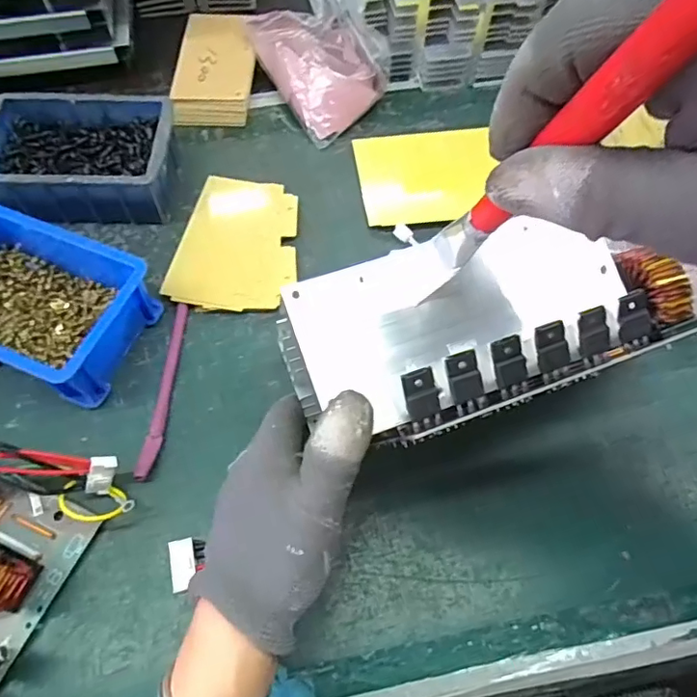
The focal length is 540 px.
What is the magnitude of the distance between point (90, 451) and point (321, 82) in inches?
14.12

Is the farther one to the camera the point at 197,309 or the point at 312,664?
the point at 197,309

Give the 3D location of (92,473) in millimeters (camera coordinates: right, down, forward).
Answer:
(-151, 74, 317)

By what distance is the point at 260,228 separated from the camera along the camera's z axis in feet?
1.406

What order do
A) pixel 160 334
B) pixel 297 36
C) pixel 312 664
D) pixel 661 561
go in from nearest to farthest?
pixel 312 664 < pixel 661 561 < pixel 160 334 < pixel 297 36

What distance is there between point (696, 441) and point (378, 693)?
264 mm

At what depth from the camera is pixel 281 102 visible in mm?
513

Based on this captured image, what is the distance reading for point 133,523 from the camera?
0.336m

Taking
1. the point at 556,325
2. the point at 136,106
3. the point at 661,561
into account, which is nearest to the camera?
the point at 556,325

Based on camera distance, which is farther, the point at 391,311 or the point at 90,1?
the point at 90,1

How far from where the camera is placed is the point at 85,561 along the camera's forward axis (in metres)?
0.321

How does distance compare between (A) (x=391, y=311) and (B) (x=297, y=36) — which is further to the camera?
(B) (x=297, y=36)

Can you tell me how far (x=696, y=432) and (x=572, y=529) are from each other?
11.7 cm

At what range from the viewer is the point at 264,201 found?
1.452ft

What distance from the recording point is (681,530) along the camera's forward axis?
1.109 ft

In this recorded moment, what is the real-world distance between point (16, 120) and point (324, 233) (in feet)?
0.879

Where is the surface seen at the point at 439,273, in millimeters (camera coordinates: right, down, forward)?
(44, -36, 261)

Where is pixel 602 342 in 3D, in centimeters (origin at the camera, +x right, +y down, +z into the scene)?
(12.4, -0.3, 26.5)

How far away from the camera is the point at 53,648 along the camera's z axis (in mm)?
302

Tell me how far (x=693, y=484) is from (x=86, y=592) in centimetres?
38.7

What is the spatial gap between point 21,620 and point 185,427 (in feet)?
0.457

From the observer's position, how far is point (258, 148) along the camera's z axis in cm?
49.0

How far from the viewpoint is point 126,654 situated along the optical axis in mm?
299
